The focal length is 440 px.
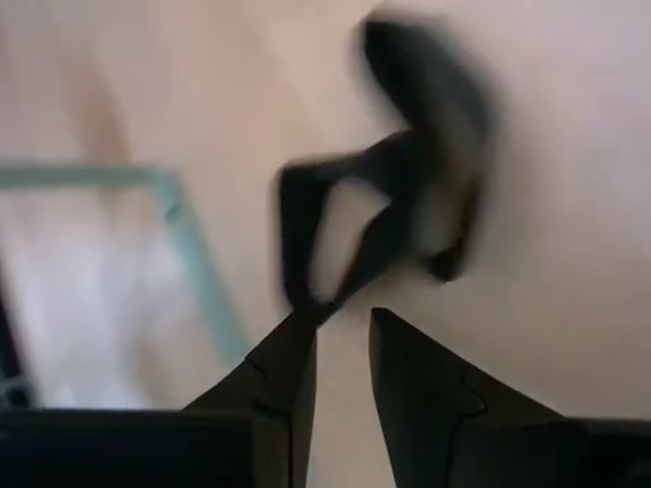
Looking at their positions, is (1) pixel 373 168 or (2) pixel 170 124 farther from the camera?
(2) pixel 170 124

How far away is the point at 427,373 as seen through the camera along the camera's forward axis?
2.85 inches

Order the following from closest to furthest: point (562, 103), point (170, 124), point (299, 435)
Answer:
1. point (299, 435)
2. point (562, 103)
3. point (170, 124)

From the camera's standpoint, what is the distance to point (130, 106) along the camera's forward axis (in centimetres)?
19.4

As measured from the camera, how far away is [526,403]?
0.210 ft

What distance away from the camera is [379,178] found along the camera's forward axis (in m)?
0.11

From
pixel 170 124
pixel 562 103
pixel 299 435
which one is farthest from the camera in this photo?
pixel 170 124

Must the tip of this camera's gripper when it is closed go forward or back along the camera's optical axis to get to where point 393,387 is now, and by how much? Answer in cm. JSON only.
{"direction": "back", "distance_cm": 2.5}

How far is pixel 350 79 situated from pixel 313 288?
0.06m

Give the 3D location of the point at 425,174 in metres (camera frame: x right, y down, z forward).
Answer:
(0.024, -0.017, 0.107)

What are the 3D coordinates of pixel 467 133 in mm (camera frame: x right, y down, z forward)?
(32, -25, 101)

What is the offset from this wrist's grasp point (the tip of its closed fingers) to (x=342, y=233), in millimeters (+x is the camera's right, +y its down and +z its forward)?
(1, -23, 14)

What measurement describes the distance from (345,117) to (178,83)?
0.08m

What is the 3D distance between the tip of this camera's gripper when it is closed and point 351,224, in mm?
29

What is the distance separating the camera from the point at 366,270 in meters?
0.12

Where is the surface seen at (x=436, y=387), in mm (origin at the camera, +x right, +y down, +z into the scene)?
(17, 22, 68)

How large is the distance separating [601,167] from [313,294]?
77 millimetres

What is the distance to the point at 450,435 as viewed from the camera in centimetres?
6.2

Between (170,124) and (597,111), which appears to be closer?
(597,111)

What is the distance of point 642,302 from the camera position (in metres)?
0.09

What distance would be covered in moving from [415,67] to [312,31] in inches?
1.72

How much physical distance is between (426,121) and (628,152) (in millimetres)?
40

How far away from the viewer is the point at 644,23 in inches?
3.31

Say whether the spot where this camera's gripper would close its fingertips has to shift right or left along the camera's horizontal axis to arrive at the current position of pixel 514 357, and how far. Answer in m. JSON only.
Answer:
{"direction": "right", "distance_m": 0.040}

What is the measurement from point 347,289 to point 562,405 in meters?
0.06

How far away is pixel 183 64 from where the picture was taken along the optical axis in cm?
16.6

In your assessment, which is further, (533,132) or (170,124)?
(170,124)
